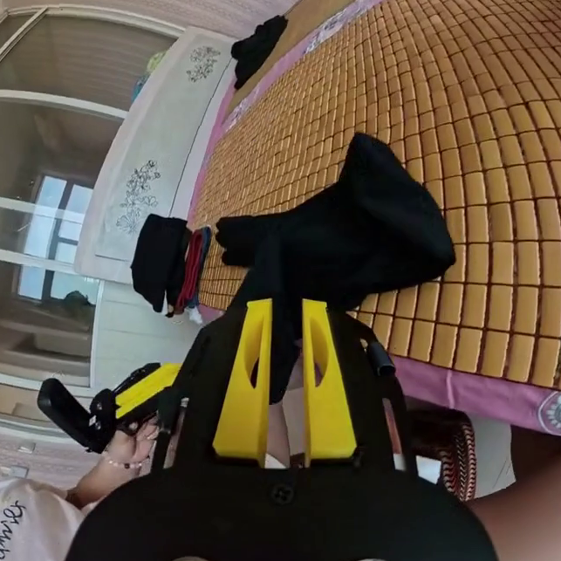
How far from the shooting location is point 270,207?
569 mm

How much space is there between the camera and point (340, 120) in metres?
0.427

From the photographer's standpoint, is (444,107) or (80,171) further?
(80,171)

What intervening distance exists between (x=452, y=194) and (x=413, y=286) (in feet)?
0.380

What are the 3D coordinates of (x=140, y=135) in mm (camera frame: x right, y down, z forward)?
(-813, -862, 1182)

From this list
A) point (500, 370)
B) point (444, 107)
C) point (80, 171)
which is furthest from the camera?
point (80, 171)

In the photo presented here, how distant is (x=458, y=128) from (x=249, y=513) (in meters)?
0.383

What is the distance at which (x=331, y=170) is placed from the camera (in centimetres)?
41.1

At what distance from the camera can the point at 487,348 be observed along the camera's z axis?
17.5 centimetres

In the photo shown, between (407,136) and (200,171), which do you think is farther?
(200,171)

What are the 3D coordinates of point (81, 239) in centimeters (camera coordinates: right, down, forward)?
(-107.0, -24.4, 107.2)

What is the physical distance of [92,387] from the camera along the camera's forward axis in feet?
3.776

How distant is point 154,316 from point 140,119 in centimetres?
120.8

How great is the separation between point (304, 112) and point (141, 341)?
146.2cm

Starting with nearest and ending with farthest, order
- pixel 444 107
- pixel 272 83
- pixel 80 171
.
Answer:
pixel 444 107 < pixel 272 83 < pixel 80 171

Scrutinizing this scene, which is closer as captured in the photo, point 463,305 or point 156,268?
point 463,305

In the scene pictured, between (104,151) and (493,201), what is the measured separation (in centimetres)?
182.3

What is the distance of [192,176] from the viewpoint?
1.348 meters

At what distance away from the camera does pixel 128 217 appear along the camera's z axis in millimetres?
1186

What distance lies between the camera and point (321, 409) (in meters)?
0.065

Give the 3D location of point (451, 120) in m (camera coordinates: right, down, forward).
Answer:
(0.218, -0.213, 0.236)

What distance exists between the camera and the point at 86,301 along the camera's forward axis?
121.0 centimetres

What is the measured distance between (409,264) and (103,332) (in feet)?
5.202
